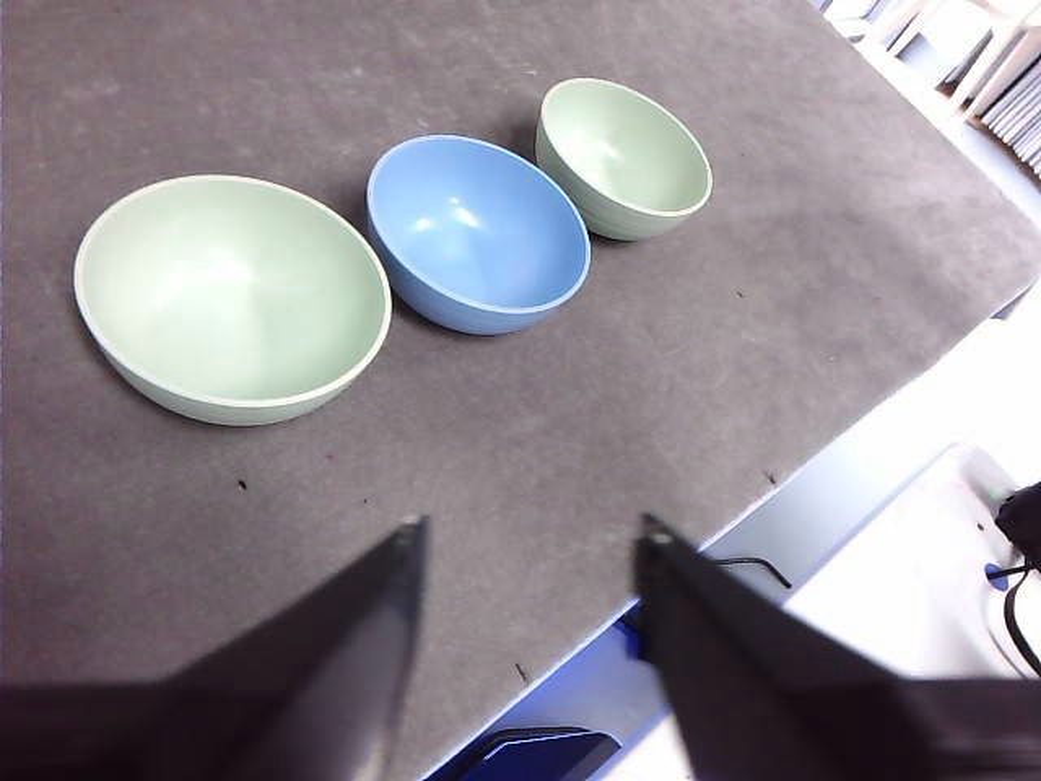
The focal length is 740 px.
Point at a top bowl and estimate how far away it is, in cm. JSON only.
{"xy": [627, 161], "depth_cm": 59.9}
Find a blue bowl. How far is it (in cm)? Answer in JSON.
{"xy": [479, 239], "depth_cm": 48.8}
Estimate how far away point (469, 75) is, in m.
0.606
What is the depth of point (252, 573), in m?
0.333
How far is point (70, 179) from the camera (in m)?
0.409
